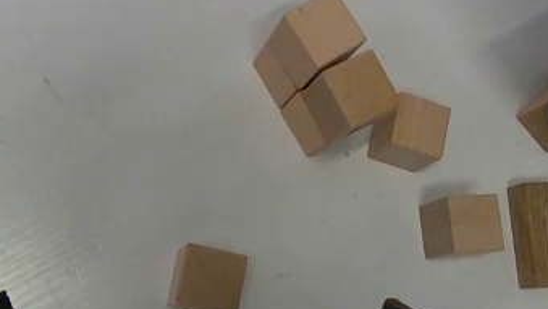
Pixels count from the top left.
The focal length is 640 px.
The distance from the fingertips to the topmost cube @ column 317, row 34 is 18.6 centimetres.
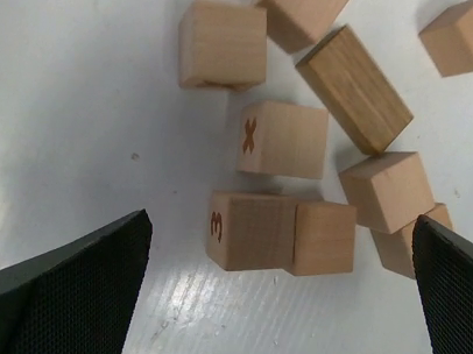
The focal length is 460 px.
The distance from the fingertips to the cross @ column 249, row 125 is 6.3 centimetres.
